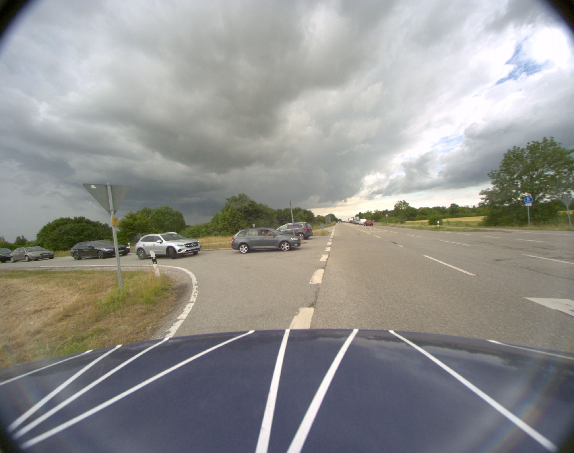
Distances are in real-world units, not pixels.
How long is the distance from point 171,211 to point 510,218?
175ft

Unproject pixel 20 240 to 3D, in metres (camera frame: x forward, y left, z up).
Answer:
(69.70, 92.68, -4.24)

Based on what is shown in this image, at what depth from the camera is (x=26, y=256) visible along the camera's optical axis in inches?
769

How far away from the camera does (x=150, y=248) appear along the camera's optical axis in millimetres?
12707

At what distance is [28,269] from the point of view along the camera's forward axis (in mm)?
14064

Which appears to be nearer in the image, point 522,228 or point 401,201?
point 522,228

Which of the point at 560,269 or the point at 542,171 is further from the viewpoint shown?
the point at 542,171

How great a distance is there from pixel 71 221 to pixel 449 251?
6945 centimetres

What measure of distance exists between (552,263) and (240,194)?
45.4 m

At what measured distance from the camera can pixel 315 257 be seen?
970 centimetres

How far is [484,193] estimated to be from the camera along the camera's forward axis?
22.5 meters

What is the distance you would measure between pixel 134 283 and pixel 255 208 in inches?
1578

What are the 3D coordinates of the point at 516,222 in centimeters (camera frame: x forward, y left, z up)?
(2133, -2415, 69)

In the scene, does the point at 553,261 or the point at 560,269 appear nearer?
the point at 560,269

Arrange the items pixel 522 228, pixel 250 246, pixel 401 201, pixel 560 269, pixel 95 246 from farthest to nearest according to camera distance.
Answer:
pixel 401 201, pixel 522 228, pixel 95 246, pixel 250 246, pixel 560 269

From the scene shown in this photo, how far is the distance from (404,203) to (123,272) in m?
60.4

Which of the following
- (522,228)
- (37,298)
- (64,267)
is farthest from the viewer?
(522,228)

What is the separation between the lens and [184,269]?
9.24m

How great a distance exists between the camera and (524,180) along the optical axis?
65.3ft

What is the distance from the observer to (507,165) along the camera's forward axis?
837 inches

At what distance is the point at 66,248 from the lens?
39.1 metres

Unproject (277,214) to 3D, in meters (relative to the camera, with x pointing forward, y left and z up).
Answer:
(49.92, 2.57, 3.49)

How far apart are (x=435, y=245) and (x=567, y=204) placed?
19157mm
